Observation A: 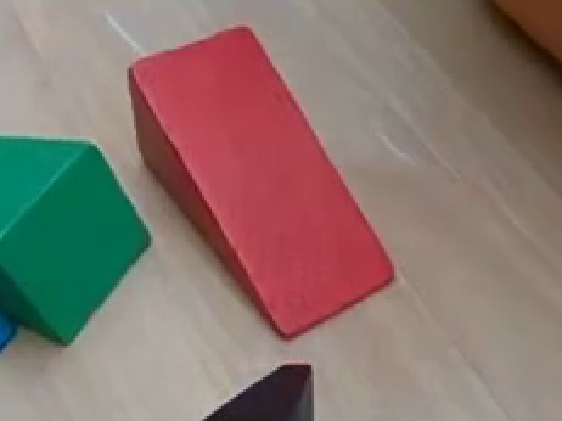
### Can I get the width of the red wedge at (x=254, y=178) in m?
0.031

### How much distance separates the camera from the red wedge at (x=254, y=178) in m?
0.162

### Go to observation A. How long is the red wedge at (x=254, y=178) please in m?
0.065

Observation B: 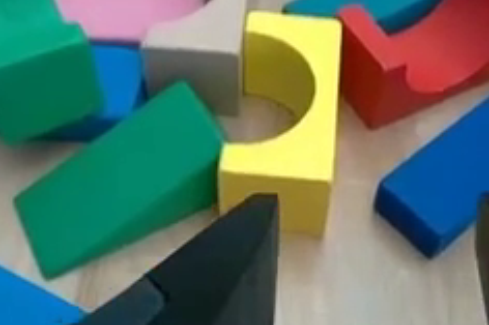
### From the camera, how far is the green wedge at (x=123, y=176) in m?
0.185

